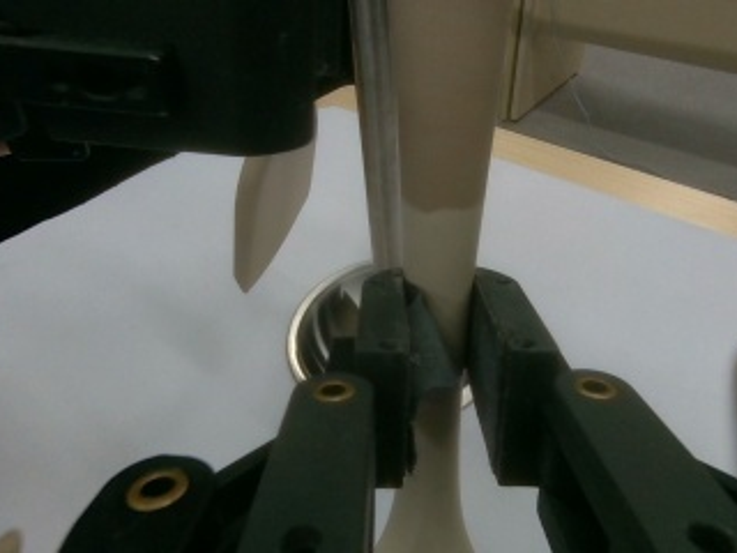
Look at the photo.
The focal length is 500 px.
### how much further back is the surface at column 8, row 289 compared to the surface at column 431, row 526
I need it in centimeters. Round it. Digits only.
28

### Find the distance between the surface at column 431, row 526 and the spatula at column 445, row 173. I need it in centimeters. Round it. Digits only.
9

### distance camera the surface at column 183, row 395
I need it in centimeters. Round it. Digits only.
32

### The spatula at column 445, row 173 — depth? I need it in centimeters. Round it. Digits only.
7

